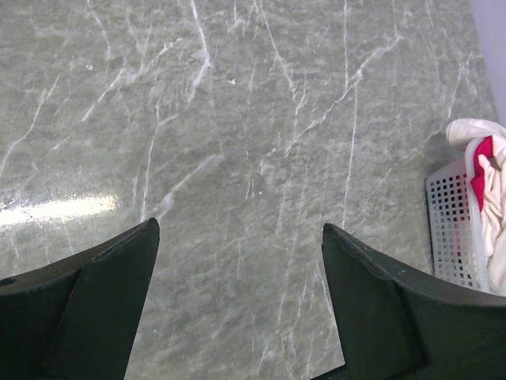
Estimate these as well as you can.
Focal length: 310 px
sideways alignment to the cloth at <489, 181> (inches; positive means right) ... 13.4
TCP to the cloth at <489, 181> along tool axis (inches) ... 8.4
